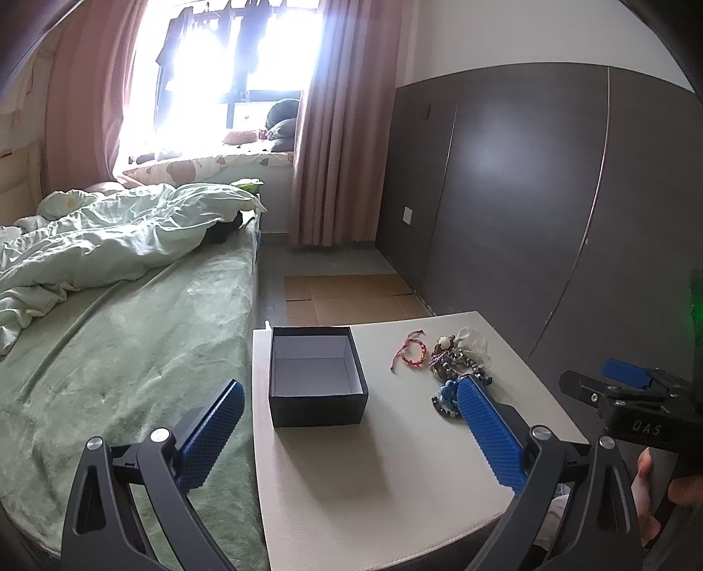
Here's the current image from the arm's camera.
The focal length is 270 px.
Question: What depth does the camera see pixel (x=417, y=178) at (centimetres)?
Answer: About 131.6 centimetres.

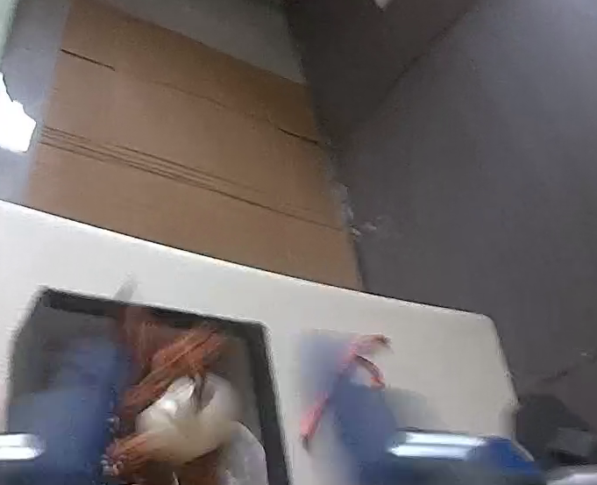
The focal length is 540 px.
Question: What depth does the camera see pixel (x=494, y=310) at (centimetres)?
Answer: About 87.3 centimetres.

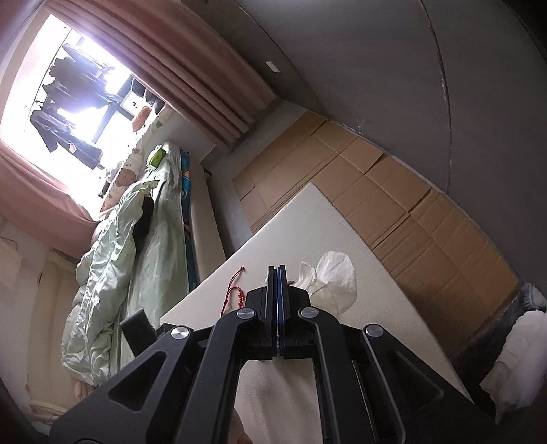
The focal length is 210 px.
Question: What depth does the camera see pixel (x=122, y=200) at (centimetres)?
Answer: About 84.6 centimetres.

